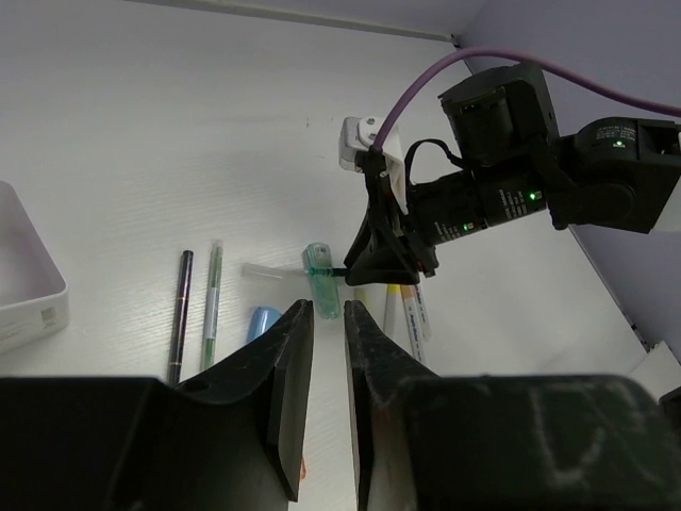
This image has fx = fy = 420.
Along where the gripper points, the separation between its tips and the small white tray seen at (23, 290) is 0.10 m.
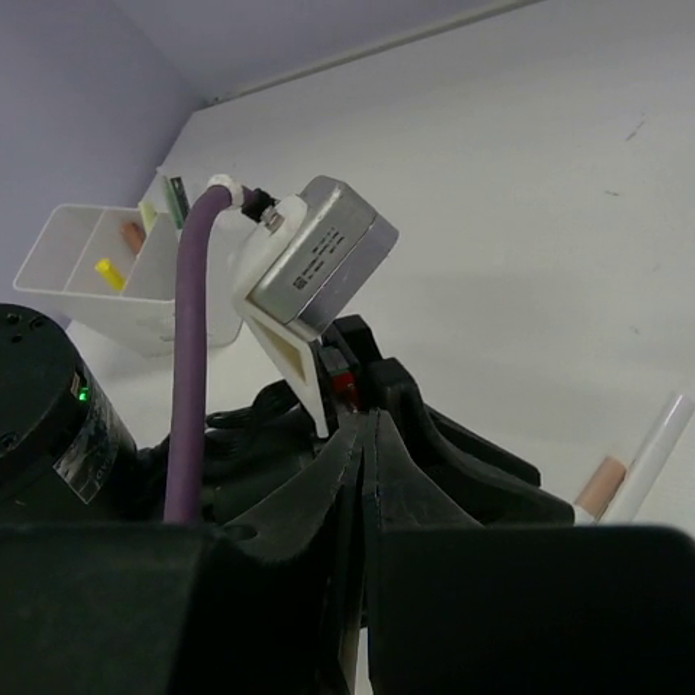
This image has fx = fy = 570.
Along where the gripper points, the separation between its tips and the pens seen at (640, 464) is 0.06 m.
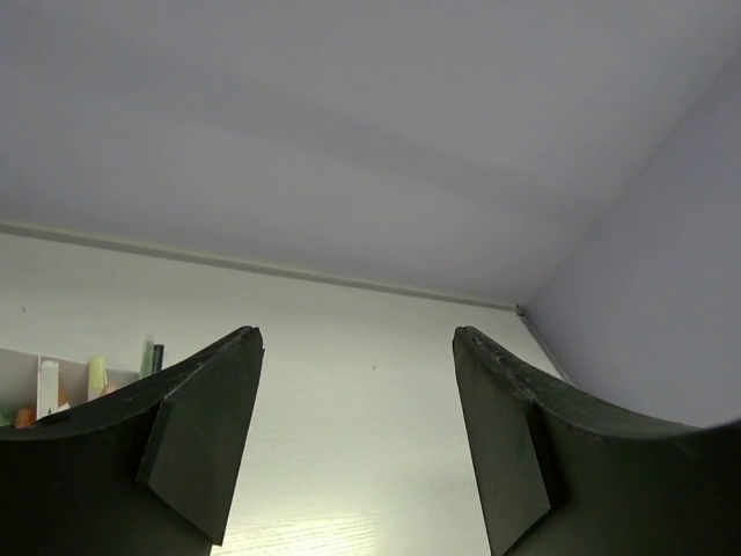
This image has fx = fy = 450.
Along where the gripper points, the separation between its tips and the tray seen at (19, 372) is 0.09 m.
